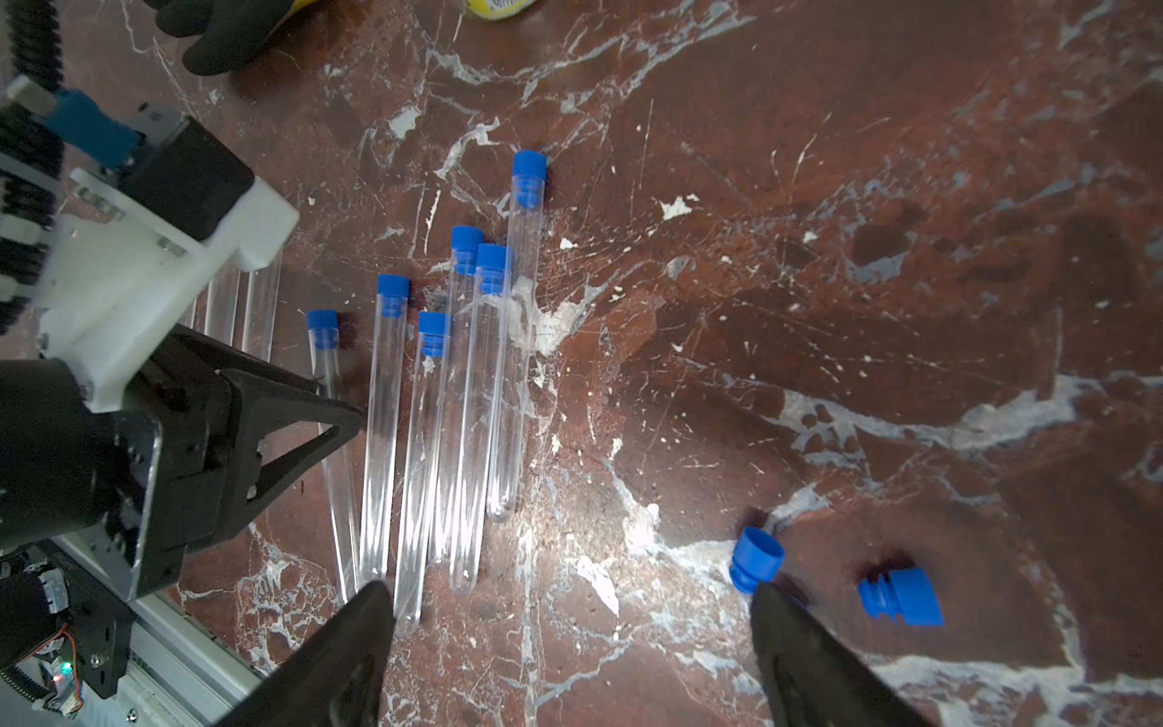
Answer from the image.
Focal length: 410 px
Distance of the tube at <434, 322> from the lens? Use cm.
20 centimeters
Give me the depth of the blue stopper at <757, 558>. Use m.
0.15 meters
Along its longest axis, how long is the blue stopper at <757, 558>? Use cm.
2 centimeters
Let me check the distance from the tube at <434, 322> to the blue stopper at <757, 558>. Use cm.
17 centimeters
